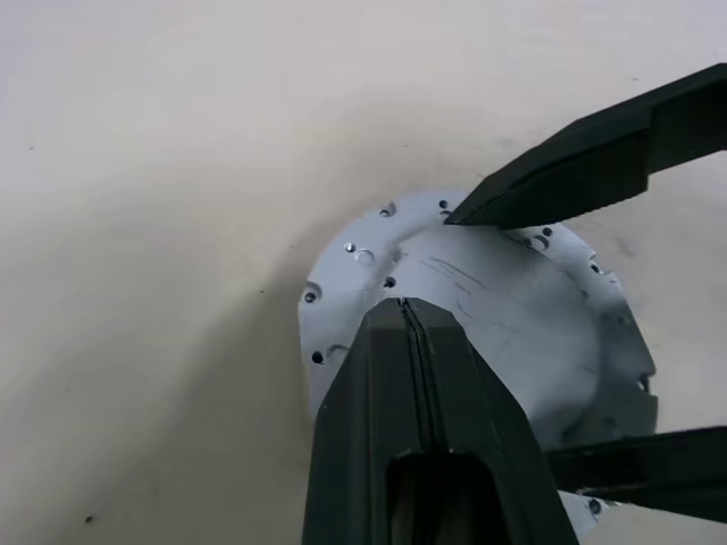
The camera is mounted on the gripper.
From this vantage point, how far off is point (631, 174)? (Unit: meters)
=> 0.110 m
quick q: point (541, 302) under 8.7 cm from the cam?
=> no
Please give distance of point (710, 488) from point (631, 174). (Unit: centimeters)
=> 7.1 cm
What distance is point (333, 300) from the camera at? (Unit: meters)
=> 0.116 m
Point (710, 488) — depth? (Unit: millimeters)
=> 78 mm
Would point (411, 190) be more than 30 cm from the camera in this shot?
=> no
